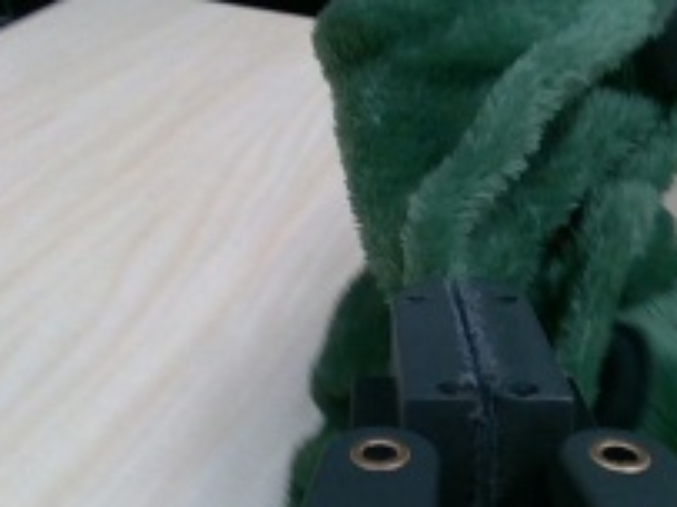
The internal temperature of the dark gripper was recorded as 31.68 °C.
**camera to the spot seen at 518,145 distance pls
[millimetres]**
~145 mm

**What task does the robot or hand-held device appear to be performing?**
It appears to be gripping or handling a piece of soft, fuzzy green fabric.

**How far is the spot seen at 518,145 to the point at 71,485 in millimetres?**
~167 mm

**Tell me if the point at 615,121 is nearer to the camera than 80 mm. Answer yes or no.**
no

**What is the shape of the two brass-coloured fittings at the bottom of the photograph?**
The two fittings are ring-shaped, each with a dark opening at its centre.

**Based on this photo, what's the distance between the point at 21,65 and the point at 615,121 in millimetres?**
~384 mm

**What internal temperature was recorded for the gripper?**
31.68 °C

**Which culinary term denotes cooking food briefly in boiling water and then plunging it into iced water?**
Blanching

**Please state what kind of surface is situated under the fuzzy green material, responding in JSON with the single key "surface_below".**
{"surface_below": "pale wood-grained surface"}

